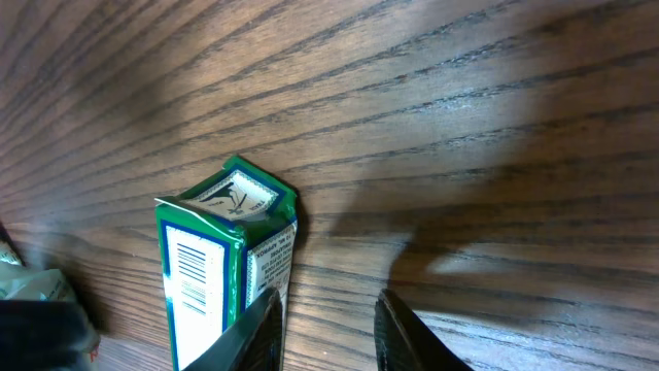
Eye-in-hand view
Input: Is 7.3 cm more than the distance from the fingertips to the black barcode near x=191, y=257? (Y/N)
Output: Y
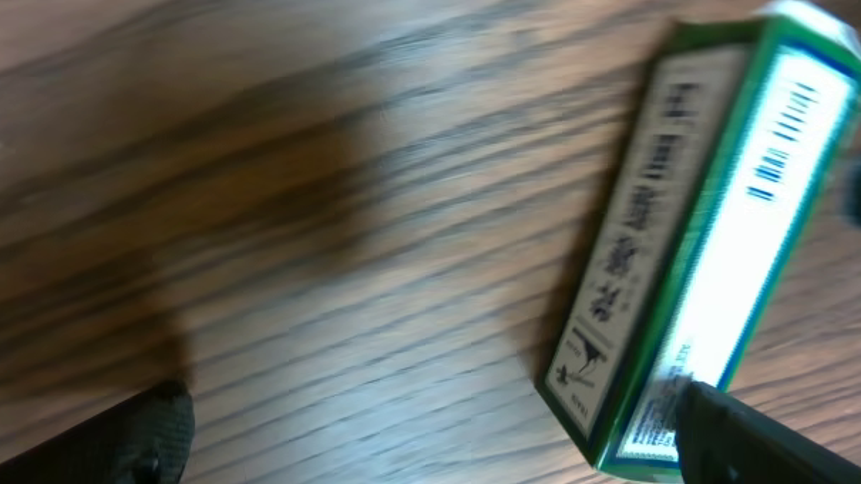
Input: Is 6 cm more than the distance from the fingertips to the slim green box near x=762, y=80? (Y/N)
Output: N
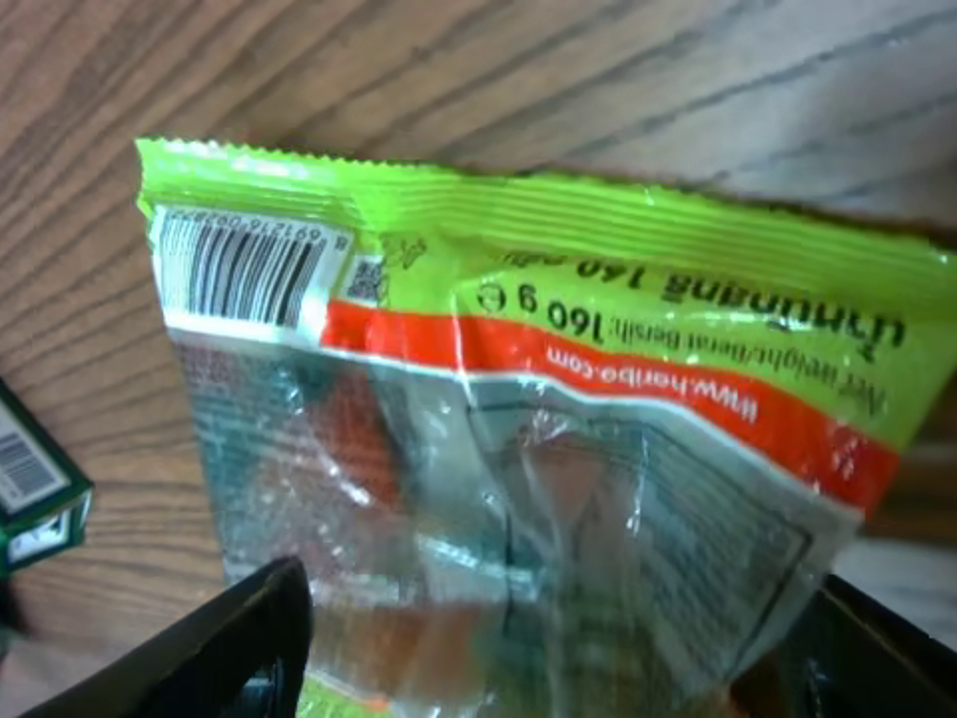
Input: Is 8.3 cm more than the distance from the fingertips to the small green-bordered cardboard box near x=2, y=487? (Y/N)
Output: N
